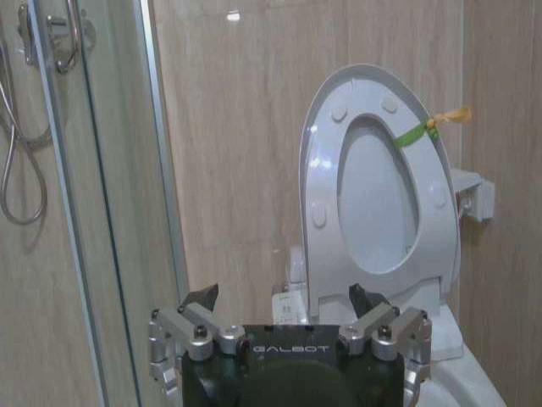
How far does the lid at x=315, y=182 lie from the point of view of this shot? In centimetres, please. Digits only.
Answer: 66.6
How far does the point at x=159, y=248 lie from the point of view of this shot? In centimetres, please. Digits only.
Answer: 93.0
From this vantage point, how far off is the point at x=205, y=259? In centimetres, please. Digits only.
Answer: 101.0
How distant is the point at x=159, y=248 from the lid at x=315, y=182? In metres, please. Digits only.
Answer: 0.574
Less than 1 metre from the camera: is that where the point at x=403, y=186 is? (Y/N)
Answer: Y
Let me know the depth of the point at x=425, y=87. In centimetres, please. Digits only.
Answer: 98.2
